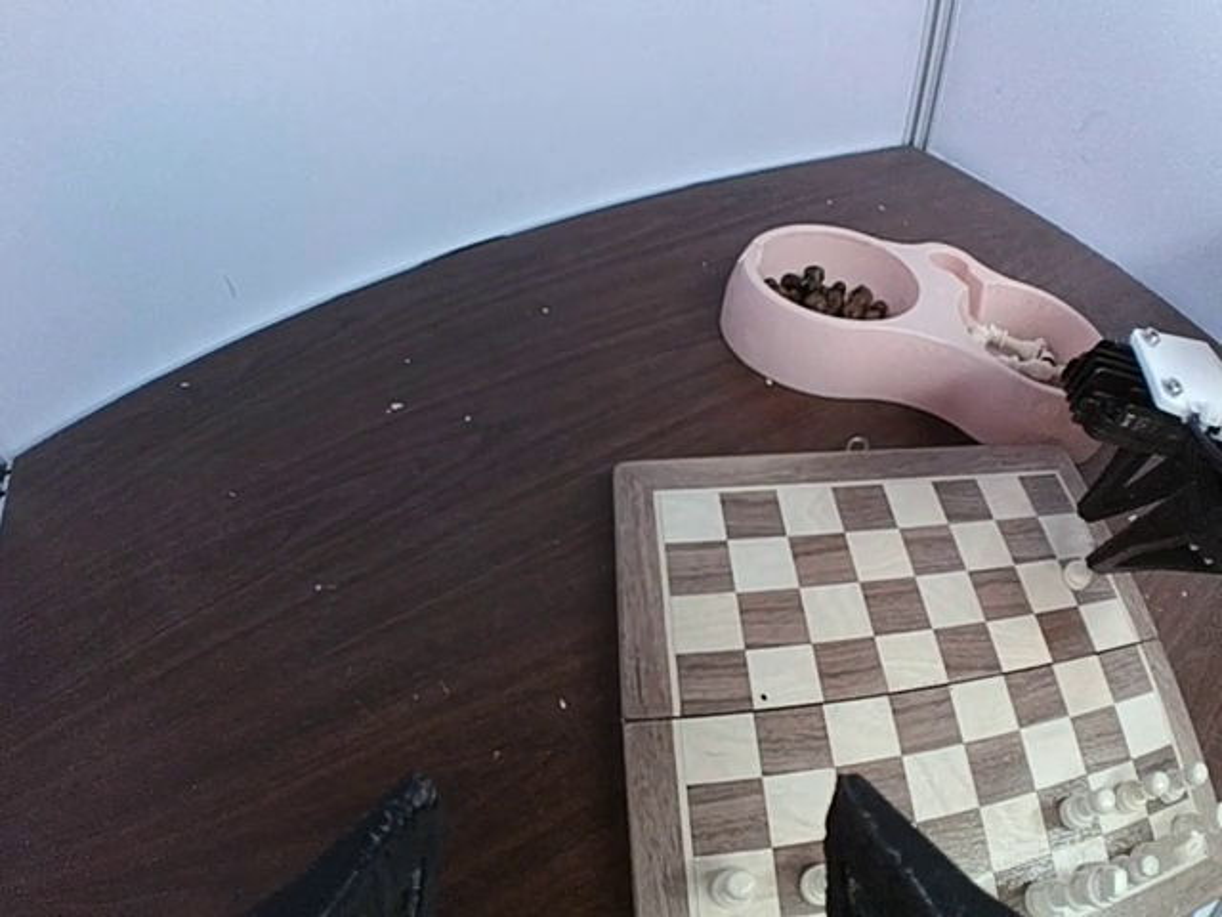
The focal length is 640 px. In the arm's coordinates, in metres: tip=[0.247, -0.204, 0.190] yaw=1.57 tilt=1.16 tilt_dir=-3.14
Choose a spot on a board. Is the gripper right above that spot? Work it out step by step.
Board: pixel (867, 616)
Where the gripper would land: (641, 895)
Gap right in the picture ≈ 0.106 m
Gap up in the picture ≈ 0.119 m
Picture right, in the arm's axes = (cos(yaw), sin(yaw)) = (cos(1.57), sin(1.57)) = (0.001, 1.000)
Picture up, in the arm's axes = (-sin(yaw), cos(yaw)) = (-1.000, 0.001)
Move = gap right × picture right + gap up × picture up = 0.106 × (0.001, 1.000) + 0.119 × (-1.000, 0.001) = (-0.119, 0.106) m
Target = tip + move = (0.247, -0.204) + (-0.119, 0.106) = (0.128, -0.098) m
Distance to move = √((-0.119)² + 0.106²) = 0.159 m
Lined up (within 0.02 m)? 0.159 ≥ 0.02, so no
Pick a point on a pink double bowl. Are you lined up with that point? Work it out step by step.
Pink double bowl: pixel (913, 358)
Where the gripper would land: (641, 895)
Gap right in the picture ≈ 0.179 m
Gap up in the picture ≈ 0.294 m
Picture right, in the arm's axes = (cos(yaw), sin(yaw)) = (cos(1.57), sin(1.57)) = (0.001, 1.000)
Picture up, in the arm's axes = (-sin(yaw), cos(yaw)) = (-1.000, 0.001)
Move = gap right × picture right + gap up × picture up = 0.179 × (0.001, 1.000) + 0.294 × (-1.000, 0.001) = (-0.294, 0.179) m
Target = tip + move = (0.247, -0.204) + (-0.294, 0.179) = (-0.047, -0.025) m
Distance to move = √((-0.294)² + 0.179²) = 0.344 m
Lined up (within 0.02 m)? 0.344 ≥ 0.02, so no
